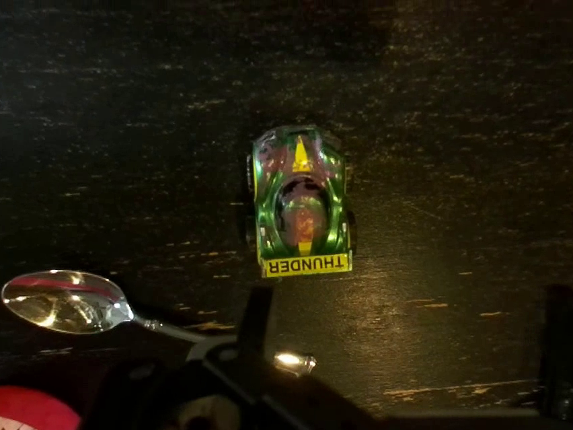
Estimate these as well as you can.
The true width of the toy car @ column 303, row 224 is 2.0in.
Tip to tip, the toy car @ column 303, row 224 measures about 3.3in.
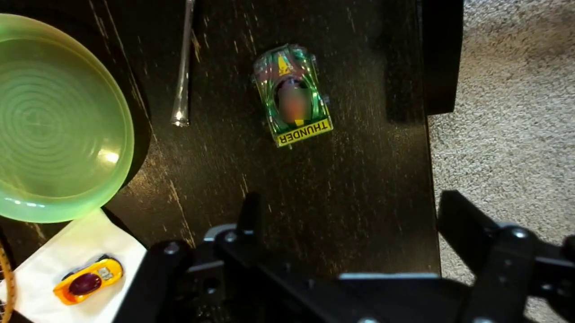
The true width of the smaller yellow-orange toy car is 1.2in.
Tip to tip, the smaller yellow-orange toy car measures about 2.8in.
